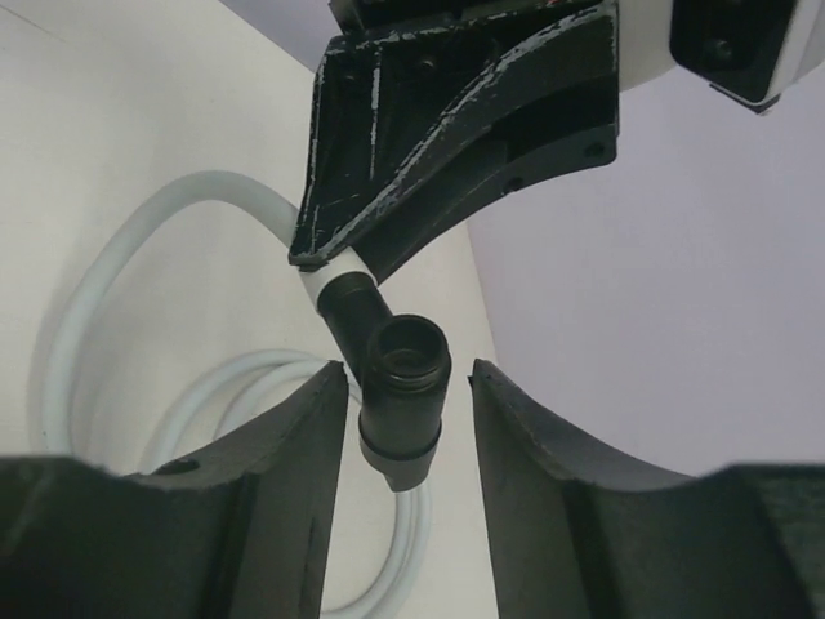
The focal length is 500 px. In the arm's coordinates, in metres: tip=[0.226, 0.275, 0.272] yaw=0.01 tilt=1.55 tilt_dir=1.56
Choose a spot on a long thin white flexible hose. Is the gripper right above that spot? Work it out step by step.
Long thin white flexible hose: at (384, 596)
Going straight down, the gripper lands at: (71, 526)
Gap right in the image ≈ 0.253 m
Gap up in the image ≈ -0.006 m
Image right, in the arm's axes = (cos(yaw), sin(yaw)) = (cos(0.01), sin(0.01)) = (1.000, 0.010)
Image up, in the arm's axes = (-sin(yaw), cos(yaw)) = (-0.010, 1.000)
Move = gap right × image right + gap up × image up = 0.253 × (1.000, 0.010) + (-0.006) × (-0.010, 1.000) = (0.253, -0.003) m
New position = tip + move = (0.226, 0.275) + (0.253, -0.003) = (0.479, 0.272) m
Distance to move = √(0.253² + (-0.003)²) = 0.253 m
Lined up (within 0.02 m)? 0.253 ≥ 0.02, so no
